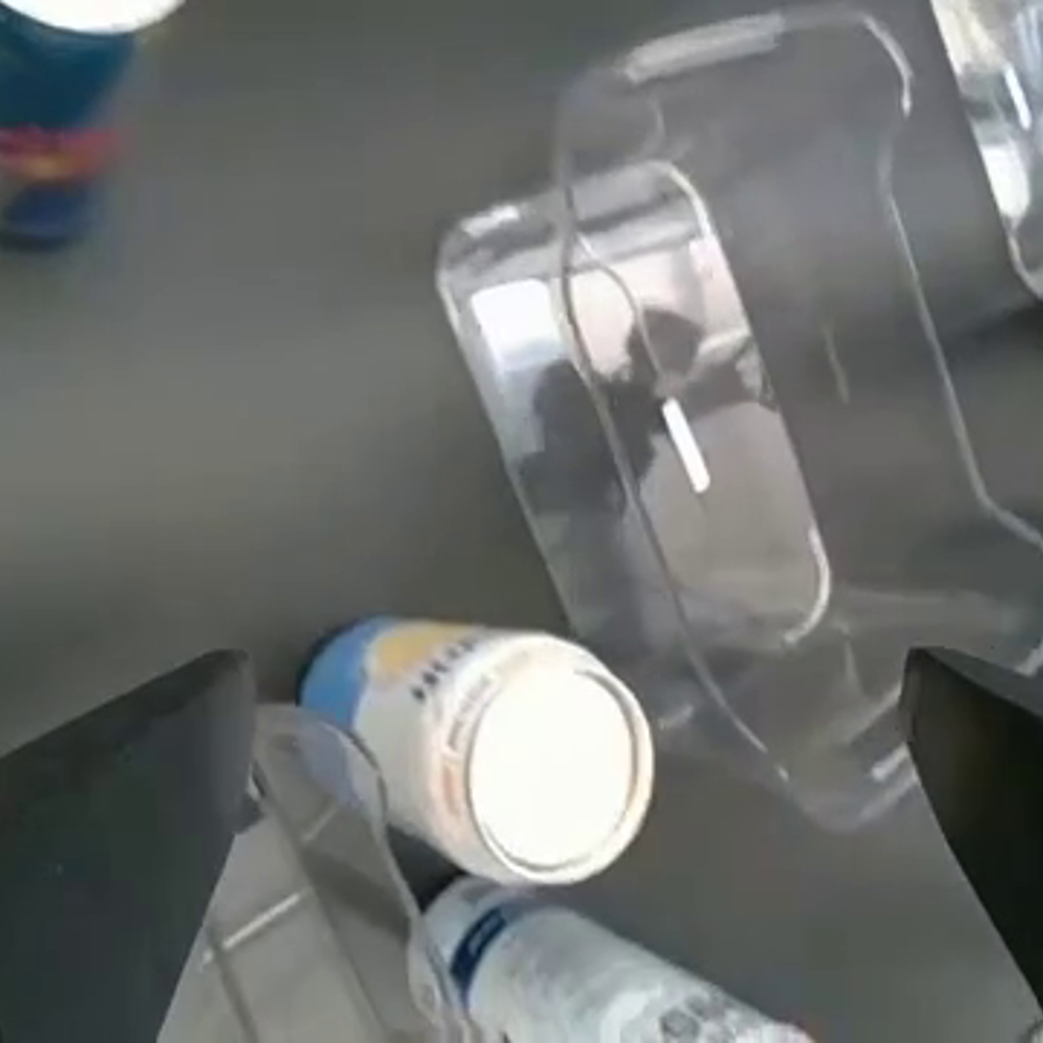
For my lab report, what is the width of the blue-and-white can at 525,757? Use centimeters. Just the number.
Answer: 8
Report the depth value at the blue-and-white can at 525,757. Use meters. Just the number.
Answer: 0.23
